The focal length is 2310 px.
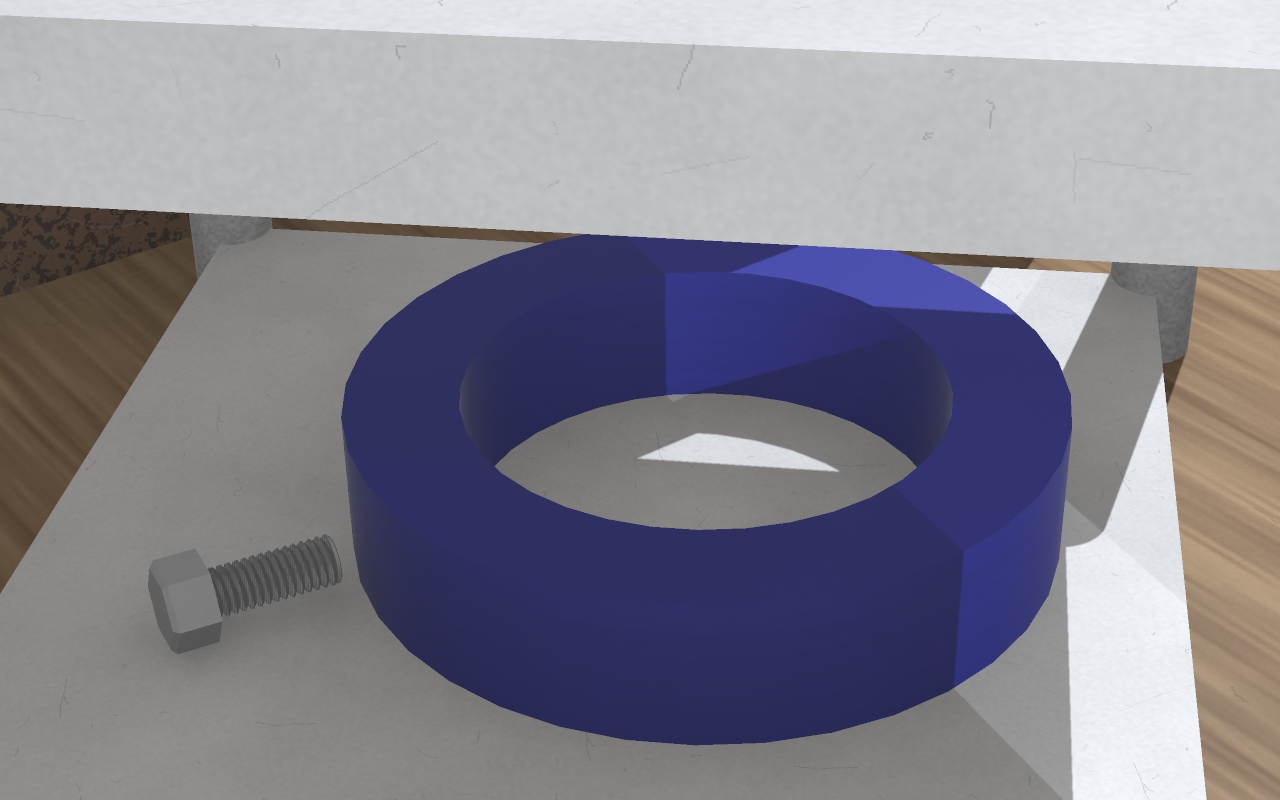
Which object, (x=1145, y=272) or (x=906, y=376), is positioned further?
(x=1145, y=272)

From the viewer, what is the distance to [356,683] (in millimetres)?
334

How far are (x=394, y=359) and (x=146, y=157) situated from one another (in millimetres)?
202

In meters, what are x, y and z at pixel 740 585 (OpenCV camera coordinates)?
(0.014, 0.025, 0.313)

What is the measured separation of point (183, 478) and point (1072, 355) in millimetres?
157

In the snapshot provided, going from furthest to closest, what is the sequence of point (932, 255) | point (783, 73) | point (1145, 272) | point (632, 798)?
point (932, 255) > point (1145, 272) > point (632, 798) > point (783, 73)

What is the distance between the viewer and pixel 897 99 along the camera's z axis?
153mm

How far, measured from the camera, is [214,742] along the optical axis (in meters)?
0.324

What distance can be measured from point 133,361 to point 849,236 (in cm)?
30.4

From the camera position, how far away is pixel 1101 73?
0.151 m

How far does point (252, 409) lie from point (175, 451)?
17 millimetres

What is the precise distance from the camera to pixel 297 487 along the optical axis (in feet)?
1.241

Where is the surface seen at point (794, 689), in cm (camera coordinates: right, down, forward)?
(2.1, 4.0, 31.8)

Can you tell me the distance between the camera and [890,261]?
1.283ft

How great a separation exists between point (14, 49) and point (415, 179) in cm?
2.9

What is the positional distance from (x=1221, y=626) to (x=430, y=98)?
9.49 inches

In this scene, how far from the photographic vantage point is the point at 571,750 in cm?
32.1

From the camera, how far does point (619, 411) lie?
1.302 ft

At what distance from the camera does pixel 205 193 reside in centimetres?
16.5

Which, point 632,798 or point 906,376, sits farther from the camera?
point 906,376

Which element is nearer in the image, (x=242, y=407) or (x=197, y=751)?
(x=197, y=751)

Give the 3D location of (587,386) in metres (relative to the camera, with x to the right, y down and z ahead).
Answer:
(-0.009, -0.002, 0.394)

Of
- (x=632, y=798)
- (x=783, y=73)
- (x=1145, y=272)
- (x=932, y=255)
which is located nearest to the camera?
(x=783, y=73)
